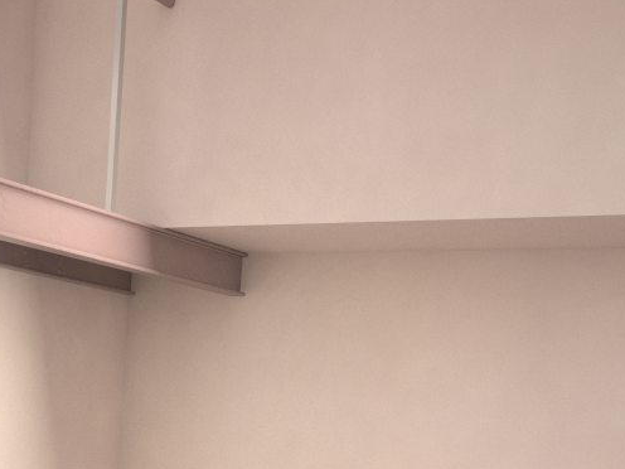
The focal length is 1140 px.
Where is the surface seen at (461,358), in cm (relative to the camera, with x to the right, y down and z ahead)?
(67, 54, 517)

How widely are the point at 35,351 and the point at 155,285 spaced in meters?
0.80

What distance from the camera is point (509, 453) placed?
4978 mm

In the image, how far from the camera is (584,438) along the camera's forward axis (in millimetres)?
4830

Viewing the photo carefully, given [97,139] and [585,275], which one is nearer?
[585,275]

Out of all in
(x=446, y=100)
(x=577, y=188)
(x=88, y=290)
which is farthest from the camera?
(x=88, y=290)

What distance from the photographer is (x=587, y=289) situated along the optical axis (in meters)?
4.96

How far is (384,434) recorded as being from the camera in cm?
529

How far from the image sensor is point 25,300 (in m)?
5.51

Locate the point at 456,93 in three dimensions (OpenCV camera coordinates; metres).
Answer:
(0.54, -0.50, 4.66)

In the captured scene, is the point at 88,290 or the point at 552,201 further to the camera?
the point at 88,290

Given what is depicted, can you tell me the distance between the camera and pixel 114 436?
6012 millimetres

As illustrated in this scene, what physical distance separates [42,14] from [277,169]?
1563 millimetres

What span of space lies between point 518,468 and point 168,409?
1.92 m

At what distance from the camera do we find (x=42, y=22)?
5.81 m

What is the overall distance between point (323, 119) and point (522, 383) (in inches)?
54.4

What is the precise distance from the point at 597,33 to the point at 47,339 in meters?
2.82

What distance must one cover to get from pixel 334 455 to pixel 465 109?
1711 mm

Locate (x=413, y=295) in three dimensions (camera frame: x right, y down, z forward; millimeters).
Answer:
(461, 275, 5348)

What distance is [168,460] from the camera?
19.2 feet

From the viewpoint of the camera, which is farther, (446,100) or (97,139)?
(97,139)

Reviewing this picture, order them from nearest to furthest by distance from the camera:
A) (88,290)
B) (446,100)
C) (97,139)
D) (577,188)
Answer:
(577,188)
(446,100)
(97,139)
(88,290)

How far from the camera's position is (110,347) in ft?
19.8
